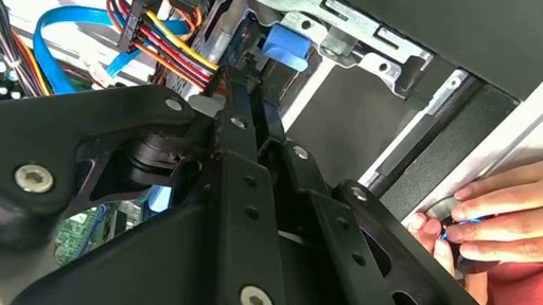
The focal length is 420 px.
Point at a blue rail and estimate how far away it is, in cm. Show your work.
Position in the image: (285, 43)
Opposite edges: (266, 37), (308, 58)
Size in pixels = √((308 - 266)² + (58 - 37)²) = 47 px
Actual size ≈ 1.7 cm
Distance = focal length · actual size / size in pixels = 420 · 1.7 / 47 = 15.2 cm
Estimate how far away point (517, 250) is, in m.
0.365
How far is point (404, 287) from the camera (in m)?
0.096
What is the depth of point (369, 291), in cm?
7.5
